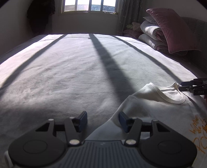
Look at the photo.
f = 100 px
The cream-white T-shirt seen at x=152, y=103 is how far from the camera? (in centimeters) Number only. 19.1
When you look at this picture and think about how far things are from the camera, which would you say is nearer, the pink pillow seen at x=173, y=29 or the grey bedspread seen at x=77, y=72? grey bedspread
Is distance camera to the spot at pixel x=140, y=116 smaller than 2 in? No.
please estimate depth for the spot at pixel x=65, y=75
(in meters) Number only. 0.242
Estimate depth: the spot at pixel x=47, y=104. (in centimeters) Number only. 16.0
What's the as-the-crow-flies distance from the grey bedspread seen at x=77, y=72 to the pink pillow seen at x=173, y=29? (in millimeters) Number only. 910
